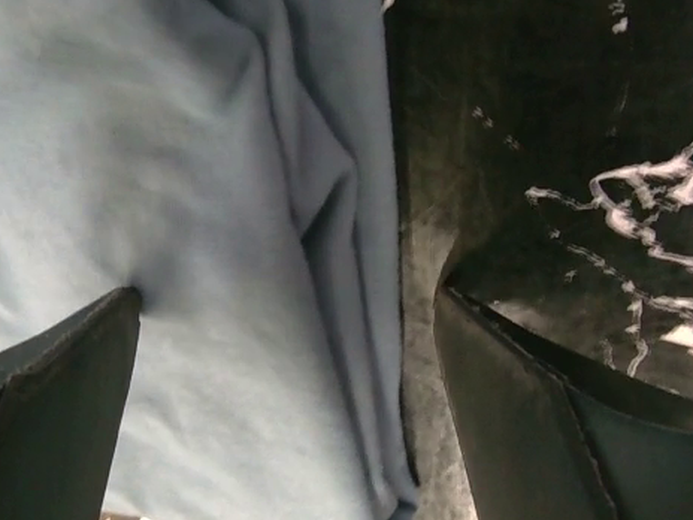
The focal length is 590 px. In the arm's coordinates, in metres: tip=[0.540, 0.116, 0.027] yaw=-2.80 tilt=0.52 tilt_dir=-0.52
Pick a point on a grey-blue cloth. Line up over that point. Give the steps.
Grey-blue cloth: at (94, 88)
Going straight down, the gripper lands at: (284, 297)
Error right in the image ≈ -0.041 m
Error up in the image ≈ 0.053 m
Image right, in the arm's axes = (cos(yaw), sin(yaw)) = (cos(-2.80), sin(-2.80)) = (-0.942, -0.335)
Image up, in the arm's axes = (-sin(yaw), cos(yaw)) = (0.335, -0.942)
Move = error right × image right + error up × image up = -0.041 × (-0.942, -0.335) + 0.053 × (0.335, -0.942) = (0.056, -0.036) m
Target = tip + move = (0.540, 0.116) + (0.056, -0.036) = (0.596, 0.080) m
Distance to move = √(0.056² + (-0.036)²) = 0.067 m
Already lined up (within 0.02 m)? 0.067 ≥ 0.02, so no
